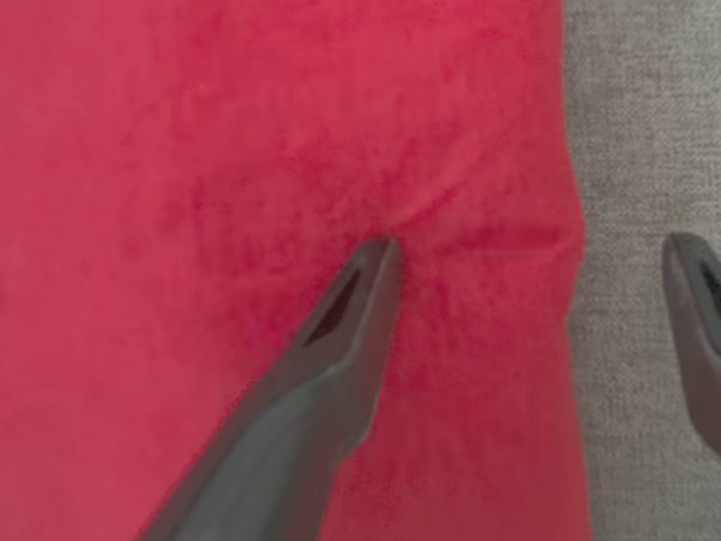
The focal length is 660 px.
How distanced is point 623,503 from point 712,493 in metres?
0.017

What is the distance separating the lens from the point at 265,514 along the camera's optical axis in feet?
0.240

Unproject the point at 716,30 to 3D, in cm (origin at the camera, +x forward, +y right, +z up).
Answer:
(10.8, 6.4, 4.5)

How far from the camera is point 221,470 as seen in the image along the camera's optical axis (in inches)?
3.03

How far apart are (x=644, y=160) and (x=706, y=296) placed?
0.036 metres

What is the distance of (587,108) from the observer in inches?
4.56

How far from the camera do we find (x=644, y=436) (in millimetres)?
115

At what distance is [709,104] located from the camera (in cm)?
10.9

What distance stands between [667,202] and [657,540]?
2.53 inches

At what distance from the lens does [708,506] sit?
0.369 feet

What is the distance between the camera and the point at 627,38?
11.3 centimetres

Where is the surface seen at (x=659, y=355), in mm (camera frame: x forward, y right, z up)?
(114, 54, -16)

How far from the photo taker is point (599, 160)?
0.115 m

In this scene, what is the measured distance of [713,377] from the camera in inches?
3.01

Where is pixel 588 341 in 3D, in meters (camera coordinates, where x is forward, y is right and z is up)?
(0.117, 0.042, -0.013)
